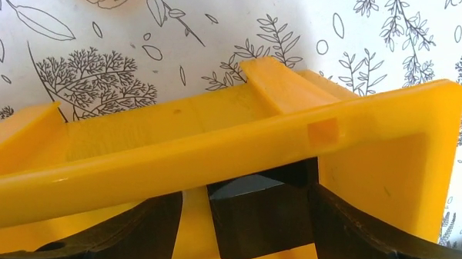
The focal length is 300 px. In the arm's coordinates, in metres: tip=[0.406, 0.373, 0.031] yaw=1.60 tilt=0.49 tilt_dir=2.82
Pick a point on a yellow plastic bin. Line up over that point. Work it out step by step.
Yellow plastic bin: pixel (113, 161)
Spot straight below the gripper: (243, 190)
Gap right in the picture ≈ -0.040 m
Gap up in the picture ≈ 0.051 m
Picture right, in the arm's axes = (cos(yaw), sin(yaw)) = (cos(1.60), sin(1.60)) = (-0.029, 1.000)
Picture up, in the arm's axes = (-sin(yaw), cos(yaw)) = (-1.000, -0.029)
Move = gap right · picture right + gap up · picture up = -0.040 · (-0.029, 1.000) + 0.051 · (-1.000, -0.029) = (-0.050, -0.041) m
Target = tip + move = (0.406, 0.373) + (-0.050, -0.041) = (0.356, 0.332) m
Distance to move = √((-0.050)² + (-0.041)²) = 0.065 m
Already lined up (within 0.02 m)? 0.065 ≥ 0.02, so no
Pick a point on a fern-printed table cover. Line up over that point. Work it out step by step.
Fern-printed table cover: pixel (102, 39)
Spot straight below the gripper: (243, 190)
Gap right in the picture ≈ -0.056 m
Gap up in the picture ≈ 0.071 m
Picture right, in the arm's axes = (cos(yaw), sin(yaw)) = (cos(1.60), sin(1.60)) = (-0.029, 1.000)
Picture up, in the arm's axes = (-sin(yaw), cos(yaw)) = (-1.000, -0.029)
Move = gap right · picture right + gap up · picture up = -0.056 · (-0.029, 1.000) + 0.071 · (-1.000, -0.029) = (-0.069, -0.058) m
Target = tip + move = (0.406, 0.373) + (-0.069, -0.058) = (0.337, 0.315) m
Distance to move = √((-0.069)² + (-0.058)²) = 0.090 m
Already lined up (within 0.02 m)? 0.090 ≥ 0.02, so no
